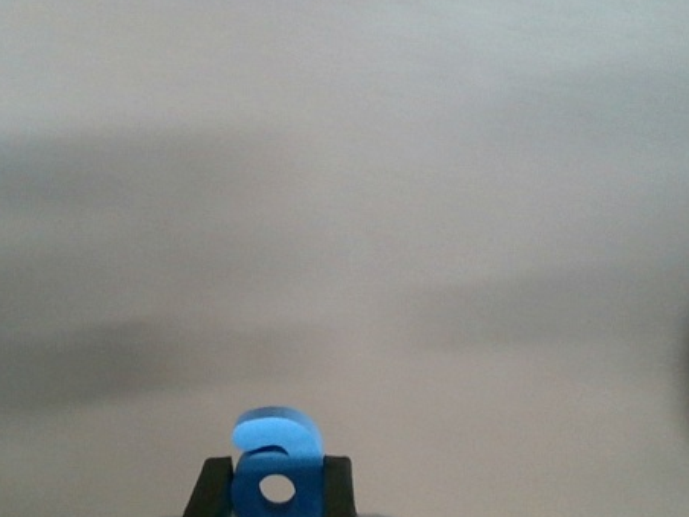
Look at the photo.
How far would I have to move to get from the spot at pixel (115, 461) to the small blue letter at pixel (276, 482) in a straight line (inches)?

Approximately 7.1 in.

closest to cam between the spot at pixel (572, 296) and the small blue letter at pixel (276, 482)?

The small blue letter at pixel (276, 482).

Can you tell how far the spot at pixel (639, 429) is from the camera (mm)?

Approximately 319 mm.

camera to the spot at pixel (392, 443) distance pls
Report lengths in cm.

Approximately 31.0 cm.

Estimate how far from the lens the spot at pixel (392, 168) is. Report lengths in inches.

Approximately 10.7 in.

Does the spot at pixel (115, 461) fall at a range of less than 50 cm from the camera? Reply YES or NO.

YES.

